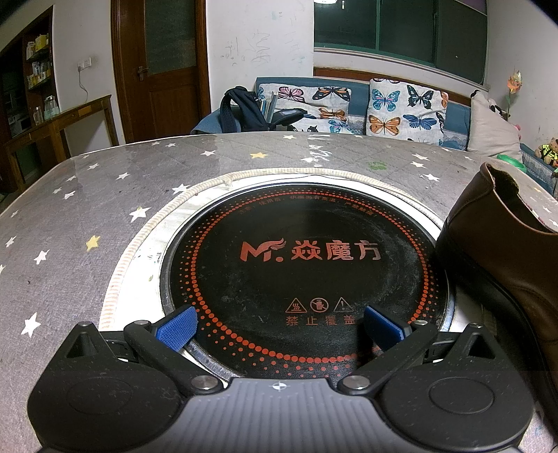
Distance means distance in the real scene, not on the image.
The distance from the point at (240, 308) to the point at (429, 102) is 197.6 cm.
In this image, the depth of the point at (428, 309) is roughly 15.8 cm.
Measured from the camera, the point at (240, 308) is 16.3 cm away.
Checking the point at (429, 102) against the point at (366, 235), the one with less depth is the point at (366, 235).
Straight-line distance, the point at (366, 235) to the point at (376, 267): 4.1 cm.
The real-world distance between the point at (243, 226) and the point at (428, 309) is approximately 16.9 cm.
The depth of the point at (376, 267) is 19.2 cm.
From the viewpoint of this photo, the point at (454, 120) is 150.9 cm away.
